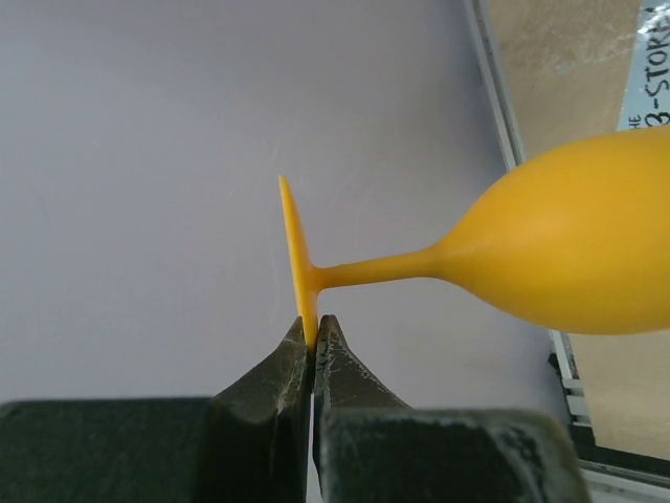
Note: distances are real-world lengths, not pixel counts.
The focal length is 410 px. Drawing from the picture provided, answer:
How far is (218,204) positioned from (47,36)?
0.15 meters

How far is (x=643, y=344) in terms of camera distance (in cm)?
37.3

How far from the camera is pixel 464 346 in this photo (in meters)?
0.41

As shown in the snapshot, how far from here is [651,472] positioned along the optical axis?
1.255 feet

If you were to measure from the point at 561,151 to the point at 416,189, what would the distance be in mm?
276

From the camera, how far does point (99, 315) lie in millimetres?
241

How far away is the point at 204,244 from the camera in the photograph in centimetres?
28.5

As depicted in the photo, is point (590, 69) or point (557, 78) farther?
point (557, 78)

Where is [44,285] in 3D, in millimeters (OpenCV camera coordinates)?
(-168, 17, 229)

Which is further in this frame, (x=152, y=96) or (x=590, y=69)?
(x=590, y=69)

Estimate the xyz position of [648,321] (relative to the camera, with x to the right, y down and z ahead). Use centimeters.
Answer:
(10.1, 2.2, 13.2)

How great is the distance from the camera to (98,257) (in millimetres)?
247

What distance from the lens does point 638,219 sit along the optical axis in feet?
0.40

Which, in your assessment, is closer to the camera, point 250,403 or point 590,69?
point 250,403

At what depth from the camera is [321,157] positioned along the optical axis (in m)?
0.36

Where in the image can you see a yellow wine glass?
(586,236)

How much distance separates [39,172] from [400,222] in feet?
0.93

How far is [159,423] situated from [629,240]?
136mm
